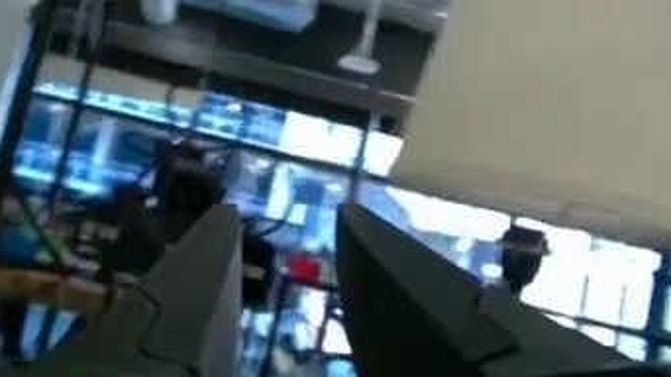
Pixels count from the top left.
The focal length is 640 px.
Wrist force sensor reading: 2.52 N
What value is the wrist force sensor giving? 2.52 N
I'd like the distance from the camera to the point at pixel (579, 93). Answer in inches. Approx. 20.2 in.
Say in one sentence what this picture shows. It is a blurry, tilted view past two dark gripper fingers toward a cluttered indoor space with a dark frame and bright windows behind it.
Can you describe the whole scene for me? Two dark gripper fingers reach up from the bottom of a blurred, tilted image. Behind them are dark bars, some black equipment and a small red object, with bright bluish windows further back. A large plain beige surface fills much of the upper right, and the ceiling at the top left is dark.
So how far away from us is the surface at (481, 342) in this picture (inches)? Approx. 2.7 in.
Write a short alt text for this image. Blurry view between two dark gripper fingers toward bright windows and cluttered equipment.
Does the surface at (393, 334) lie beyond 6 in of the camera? No.
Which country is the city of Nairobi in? Nairobi is in Kenya.
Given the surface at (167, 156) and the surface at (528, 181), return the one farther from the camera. The surface at (167, 156).
